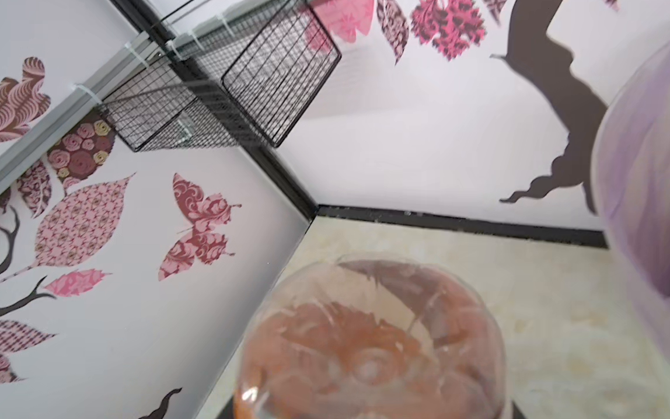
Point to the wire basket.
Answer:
[235, 94]

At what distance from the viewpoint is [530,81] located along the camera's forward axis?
415 millimetres

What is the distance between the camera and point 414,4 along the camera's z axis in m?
0.411

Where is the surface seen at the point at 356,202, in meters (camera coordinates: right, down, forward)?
(0.047, -0.018, 0.822)

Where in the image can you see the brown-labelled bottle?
(368,408)

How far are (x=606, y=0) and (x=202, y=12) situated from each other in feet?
1.711

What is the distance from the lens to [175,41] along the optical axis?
2.090 ft

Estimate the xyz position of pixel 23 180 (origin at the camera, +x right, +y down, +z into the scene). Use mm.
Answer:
(-433, -42, 589)

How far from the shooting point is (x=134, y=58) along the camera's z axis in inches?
25.08

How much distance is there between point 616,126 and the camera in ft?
0.723

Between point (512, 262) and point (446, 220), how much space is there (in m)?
0.147

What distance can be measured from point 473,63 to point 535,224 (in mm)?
261

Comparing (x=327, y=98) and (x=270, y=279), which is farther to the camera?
(x=270, y=279)

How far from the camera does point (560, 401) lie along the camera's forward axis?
41.8 cm

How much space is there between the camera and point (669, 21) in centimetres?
30.4

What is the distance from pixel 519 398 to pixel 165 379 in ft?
1.950

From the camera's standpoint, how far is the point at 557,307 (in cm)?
47.1

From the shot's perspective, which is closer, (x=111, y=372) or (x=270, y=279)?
(x=111, y=372)
